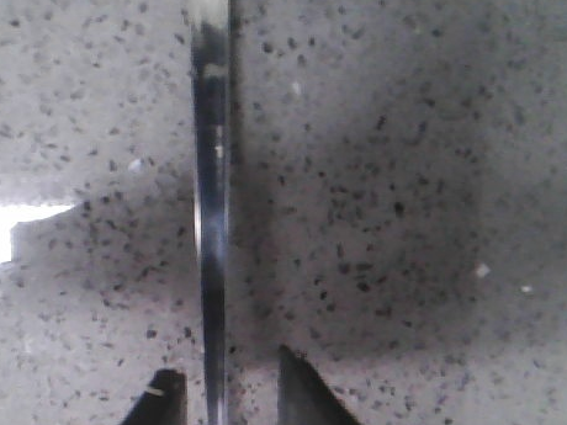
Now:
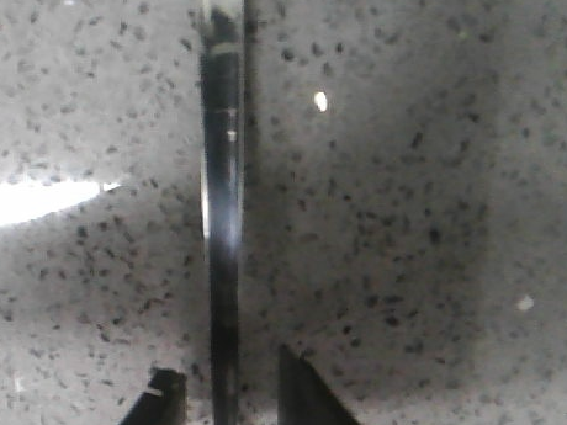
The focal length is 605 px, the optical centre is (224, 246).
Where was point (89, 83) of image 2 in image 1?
[95, 72]
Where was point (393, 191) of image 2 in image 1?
[361, 168]
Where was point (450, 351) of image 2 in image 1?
[416, 315]
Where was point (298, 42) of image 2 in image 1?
[277, 36]
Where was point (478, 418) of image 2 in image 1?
[444, 377]
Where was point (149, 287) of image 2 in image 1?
[147, 256]
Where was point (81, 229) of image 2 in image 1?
[87, 203]
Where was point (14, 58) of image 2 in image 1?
[30, 51]
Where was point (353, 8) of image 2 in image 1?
[323, 7]
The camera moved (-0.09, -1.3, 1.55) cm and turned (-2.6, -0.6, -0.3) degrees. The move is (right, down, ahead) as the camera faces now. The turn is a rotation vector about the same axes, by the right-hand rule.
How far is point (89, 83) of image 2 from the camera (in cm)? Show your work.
In image 1: (95, 72)
Lens distortion: small
With the camera's turn undone = (95, 72) rotated by (2.6, 0.6, 0.3) degrees = (101, 42)
Parallax in y = 42 - 83 = -41 px
Pixels from centre = 42 - 246 = -204 px
Depth = (focal length * move down - pixels from centre * move ahead) / parallax = (605 * (-1.3) - (-204) * 1.55) / (-41) = (-786.5 - (-316.2)) / (-41) = -470.3 / (-41) = 11.5 cm
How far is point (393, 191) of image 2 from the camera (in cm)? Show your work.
In image 1: (361, 168)
Lens distortion: small
With the camera's turn undone = (361, 168) rotated by (2.6, 0.6, 0.3) degrees = (369, 140)
Parallax in y = 140 - 191 = -51 px
Pixels from centre = 140 - 246 = -106 px
Depth = (focal length * move down - pixels from centre * move ahead) / parallax = (605 * (-1.3) - (-106) * 1.55) / (-51) = (-786.5 - (-164.3)) / (-51) = -622.2 / (-51) = 12.2 cm
